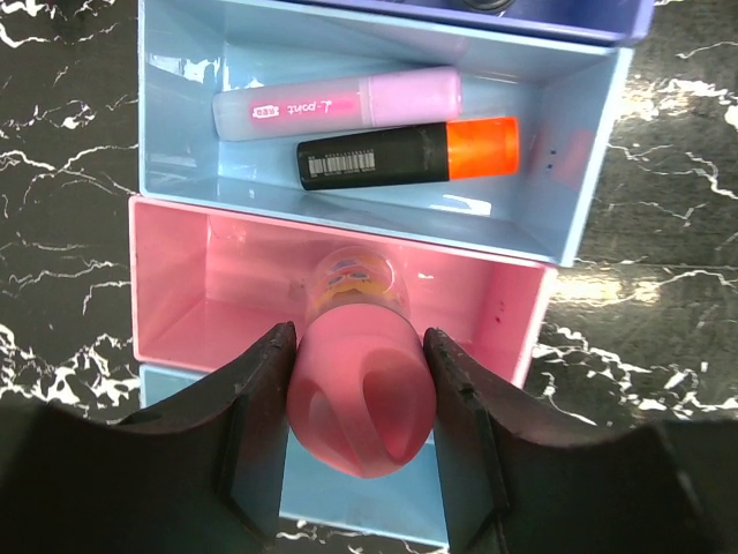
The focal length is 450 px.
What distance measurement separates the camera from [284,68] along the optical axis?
0.219 metres

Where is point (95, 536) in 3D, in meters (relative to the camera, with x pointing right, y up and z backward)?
(-0.026, -0.024, -0.042)

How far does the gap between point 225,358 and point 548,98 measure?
0.193m

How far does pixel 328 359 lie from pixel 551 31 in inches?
4.99

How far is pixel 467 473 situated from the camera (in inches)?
3.65

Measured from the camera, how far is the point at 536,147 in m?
0.213

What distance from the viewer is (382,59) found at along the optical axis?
0.212m

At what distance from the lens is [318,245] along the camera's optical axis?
0.811 ft

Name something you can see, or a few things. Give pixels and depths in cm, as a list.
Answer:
- pink-capped tube [360, 410]: 11.6 cm
- pink bin [173, 271]: 21.8 cm

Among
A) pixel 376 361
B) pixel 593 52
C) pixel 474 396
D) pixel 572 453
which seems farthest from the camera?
pixel 593 52

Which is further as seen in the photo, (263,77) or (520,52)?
(263,77)

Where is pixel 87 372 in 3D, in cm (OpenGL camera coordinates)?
(-18.5, -5.9, -29.0)

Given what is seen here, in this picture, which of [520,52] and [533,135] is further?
[533,135]

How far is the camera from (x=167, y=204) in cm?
17.4

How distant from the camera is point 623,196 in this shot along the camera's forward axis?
23.0 centimetres

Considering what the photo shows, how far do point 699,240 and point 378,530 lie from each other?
22.2cm

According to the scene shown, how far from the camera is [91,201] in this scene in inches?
10.01
